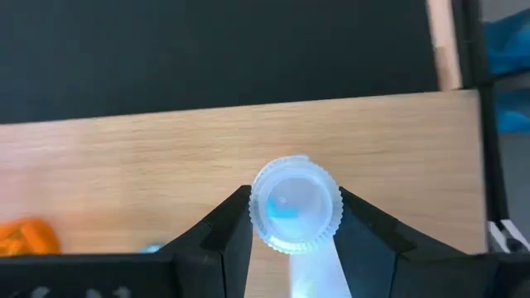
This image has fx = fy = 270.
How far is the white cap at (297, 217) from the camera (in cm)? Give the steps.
Real size ≈ 3.2 cm
Opposite edges: (287, 156), (303, 253)
Size in pixels = √((303 − 287)² + (253 − 156)²) = 98 px
Depth = focal length × real size / size in pixels = 270 × 3.2 / 98 = 8.8 cm
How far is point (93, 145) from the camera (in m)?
0.152
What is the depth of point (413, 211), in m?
0.145
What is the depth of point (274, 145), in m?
0.148
